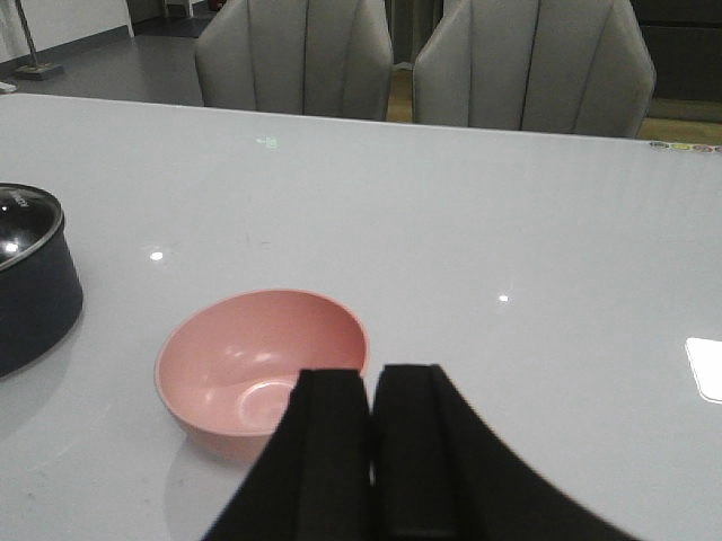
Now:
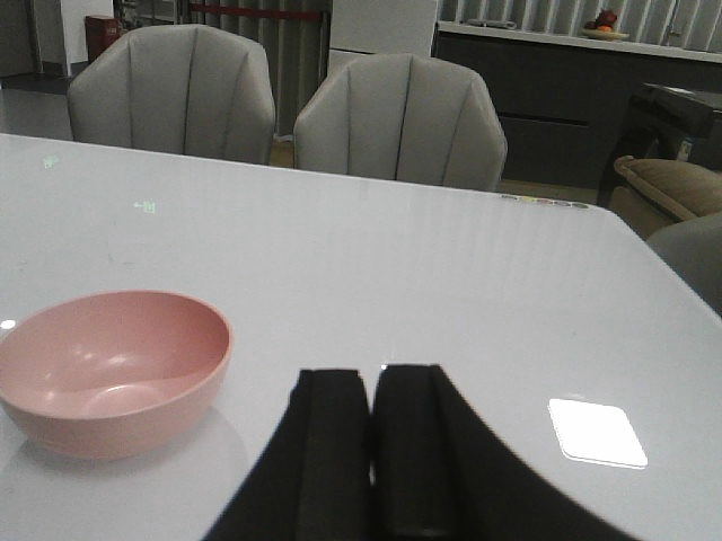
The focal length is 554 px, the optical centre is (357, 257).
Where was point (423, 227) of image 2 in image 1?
[557, 188]
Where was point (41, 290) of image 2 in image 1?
[190, 274]
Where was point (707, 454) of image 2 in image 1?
out of view
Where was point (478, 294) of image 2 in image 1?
[622, 273]
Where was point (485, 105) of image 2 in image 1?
[631, 28]
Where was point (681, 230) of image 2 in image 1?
out of view
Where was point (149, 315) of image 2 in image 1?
[287, 313]
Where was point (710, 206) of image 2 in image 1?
out of view
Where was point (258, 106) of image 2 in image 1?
[375, 51]
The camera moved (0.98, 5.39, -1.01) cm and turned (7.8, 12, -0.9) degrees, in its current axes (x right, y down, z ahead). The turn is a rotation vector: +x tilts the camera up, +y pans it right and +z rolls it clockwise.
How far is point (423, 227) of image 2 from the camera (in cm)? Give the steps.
Same point in image 1: (557, 188)
Lens distortion: small
With the camera's turn undone = (557, 188) rotated by (-7.8, -12, 0.9) degrees = (433, 268)
Shift in y = 268 - 227 = 41 px
Pixels from centre = 268 - 257 = 11 px
Depth = (focal length × move down - pixels from centre × move ahead) / shift = (554 × 5.39 - 11 × (-1.01)) / 41 = (2986.06 - (-11.11)) / 41 = 2997.17 / 41 = 73.1 cm
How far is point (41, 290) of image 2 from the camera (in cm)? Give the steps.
Same point in image 1: (190, 274)
Lens distortion: small
With the camera's turn undone = (190, 274) rotated by (-7.8, -12, 0.9) degrees = (48, 352)
Shift in y = 352 - 290 = 62 px
Pixels from centre = 352 - 257 = 95 px
Depth = (focal length × move down - pixels from centre × move ahead) / shift = (554 × 5.39 - 95 × (-1.01)) / 62 = (2986.06 - (-95.95)) / 62 = 3082.01 / 62 = 49.7 cm
